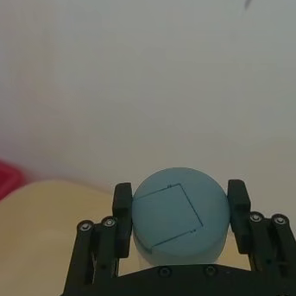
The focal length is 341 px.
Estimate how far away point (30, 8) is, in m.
0.33
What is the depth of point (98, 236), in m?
0.14
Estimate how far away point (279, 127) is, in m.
0.31
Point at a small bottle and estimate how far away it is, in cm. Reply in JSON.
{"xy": [180, 216], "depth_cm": 15.7}
